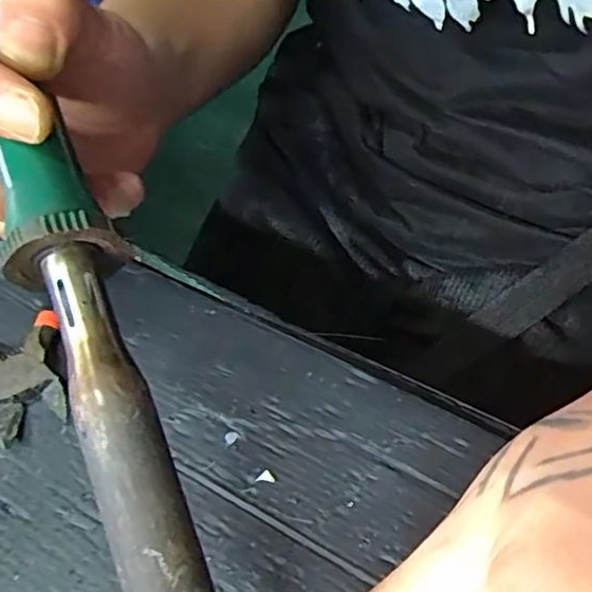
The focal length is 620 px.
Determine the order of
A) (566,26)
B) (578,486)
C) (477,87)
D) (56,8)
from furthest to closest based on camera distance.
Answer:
(477,87) → (566,26) → (56,8) → (578,486)

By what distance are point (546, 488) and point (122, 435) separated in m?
0.100

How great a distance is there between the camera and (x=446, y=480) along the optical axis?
20.8 centimetres

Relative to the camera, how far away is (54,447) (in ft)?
0.793

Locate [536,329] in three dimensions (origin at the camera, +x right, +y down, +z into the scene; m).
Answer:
(0.129, 0.018, 0.324)

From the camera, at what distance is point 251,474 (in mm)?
221

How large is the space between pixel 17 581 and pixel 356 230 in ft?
0.834

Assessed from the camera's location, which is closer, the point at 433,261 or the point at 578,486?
the point at 578,486

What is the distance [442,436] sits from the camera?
21.8cm

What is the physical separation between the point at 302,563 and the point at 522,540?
110 mm

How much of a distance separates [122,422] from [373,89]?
28.9 cm

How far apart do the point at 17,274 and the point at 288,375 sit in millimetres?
103

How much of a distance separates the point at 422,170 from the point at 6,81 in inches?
9.74

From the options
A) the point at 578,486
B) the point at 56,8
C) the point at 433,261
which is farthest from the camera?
the point at 433,261

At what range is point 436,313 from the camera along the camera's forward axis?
14.10 inches

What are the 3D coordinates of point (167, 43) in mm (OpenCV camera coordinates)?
(-56, -111, 297)

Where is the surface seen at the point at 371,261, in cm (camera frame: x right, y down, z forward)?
(4.6, -2.0, 37.9)

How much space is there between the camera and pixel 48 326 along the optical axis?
26.7 cm

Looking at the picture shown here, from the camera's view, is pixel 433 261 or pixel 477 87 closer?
pixel 477 87

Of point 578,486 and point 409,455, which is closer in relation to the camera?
point 578,486

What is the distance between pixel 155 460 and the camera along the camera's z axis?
0.156m

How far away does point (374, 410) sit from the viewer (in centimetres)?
22.7

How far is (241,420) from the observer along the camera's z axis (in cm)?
23.4
